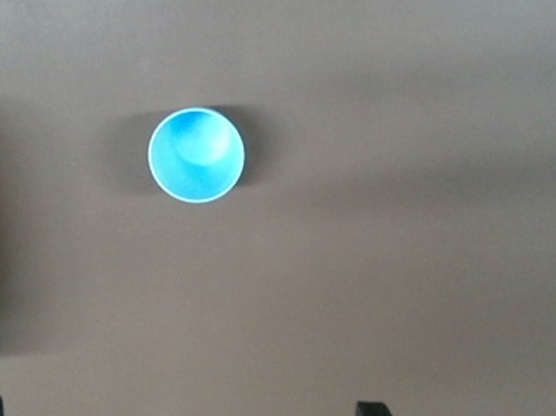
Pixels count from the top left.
Input: Distance of the surface at (x=353, y=381) from the lens?
Options: 41.2 centimetres | 63.9 centimetres
Output: 63.9 centimetres
Input: The surface at (x=247, y=129) — depth?
Options: 25.5 centimetres | 11.8 centimetres | 55.0 centimetres | 5.5 centimetres
Output: 55.0 centimetres
Input: Where along the depth axis is the surface at (x=40, y=101), counting from the camera?
Options: 18.9 centimetres | 87.9 centimetres | 52.7 centimetres | 31.6 centimetres
Output: 52.7 centimetres
Input: Estimate the camera's range to the surface at (x=121, y=97).
Options: 107.4 centimetres | 53.2 centimetres
Output: 53.2 centimetres
Input: Depth estimate for the surface at (x=362, y=321), please.
Options: 61.8 centimetres | 41.1 centimetres
Output: 61.8 centimetres
